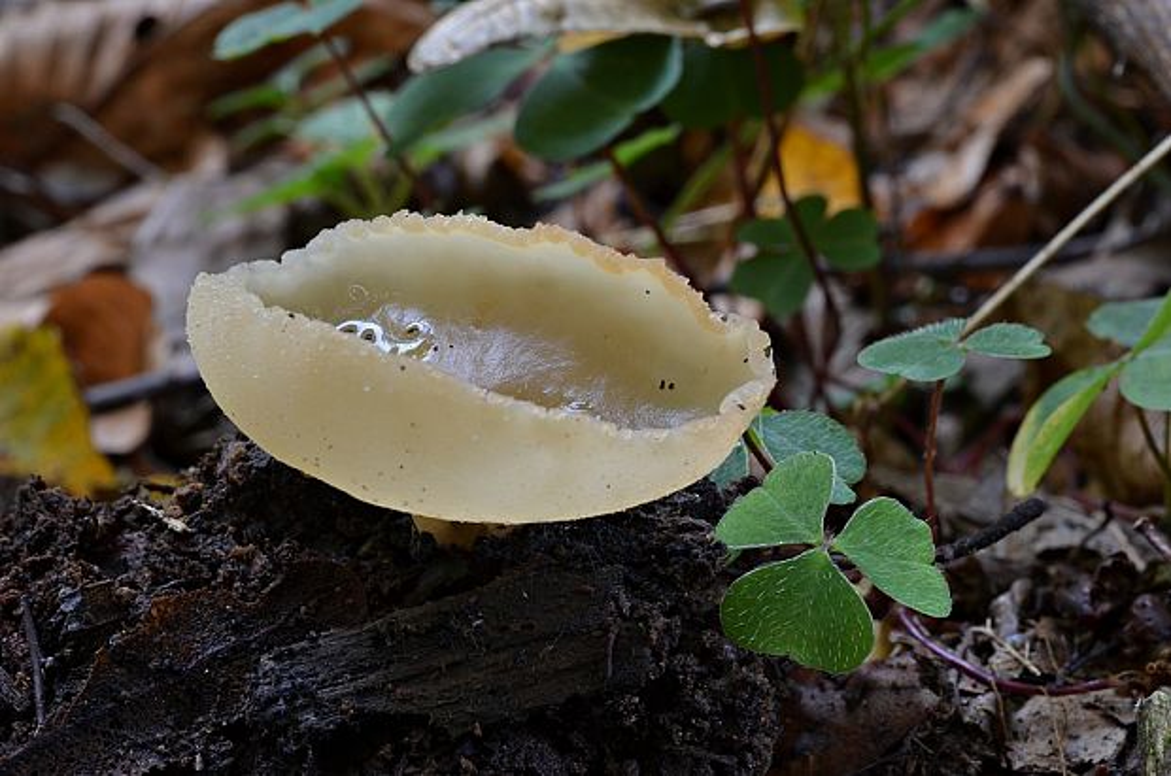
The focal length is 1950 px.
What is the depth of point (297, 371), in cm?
15.1
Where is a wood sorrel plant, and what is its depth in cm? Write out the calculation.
Location: (816, 576)
Edge pixels: (716, 535), (945, 580)
Size in the image = √((945 - 716)² + (580 - 535)²) = 233 px
Physical size ≈ 1.9 cm
Distance from the camera = focal length × physical size / size in the image = 1950 × 1.9 / 233 = 15.9 cm
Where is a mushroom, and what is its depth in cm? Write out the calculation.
Location: (476, 367)
Edge pixels: (187, 333), (765, 395)
Size in the image = √((765 - 187)² + (395 - 333)²) = 581 px
Physical size ≈ 4.9 cm
Distance from the camera = focal length × physical size / size in the image = 1950 × 4.9 / 581 = 16.4 cm
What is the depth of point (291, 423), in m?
0.153
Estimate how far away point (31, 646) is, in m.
0.164
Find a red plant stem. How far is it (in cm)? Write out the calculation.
Location: (990, 676)
Edge pixels: (899, 624), (1117, 686)
Size in the image = √((1117 - 899)² + (686 - 624)²) = 227 px
Physical size ≈ 2.1 cm
Distance from the camera = focal length × physical size / size in the image = 1950 × 2.1 / 227 = 18.0 cm
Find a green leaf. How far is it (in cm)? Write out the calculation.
Location: (595, 95)
Edge pixels: (518, 142), (678, 44)
Size in the image = √((678 - 518)² + (142 - 44)²) = 188 px
Physical size ≈ 2.3 cm
Distance from the camera = focal length × physical size / size in the image = 1950 × 2.3 / 188 = 23.9 cm
